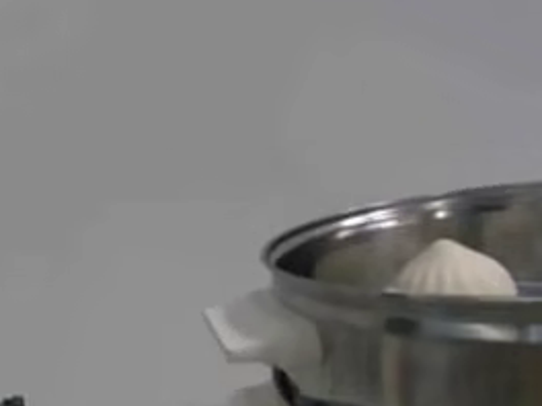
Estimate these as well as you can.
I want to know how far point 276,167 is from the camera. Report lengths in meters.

The depth is 0.690 meters.

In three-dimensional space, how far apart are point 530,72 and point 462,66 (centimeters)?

Close to 6.9 centimeters.

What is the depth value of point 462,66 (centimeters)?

Close to 72.3 centimeters.

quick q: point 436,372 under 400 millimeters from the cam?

yes

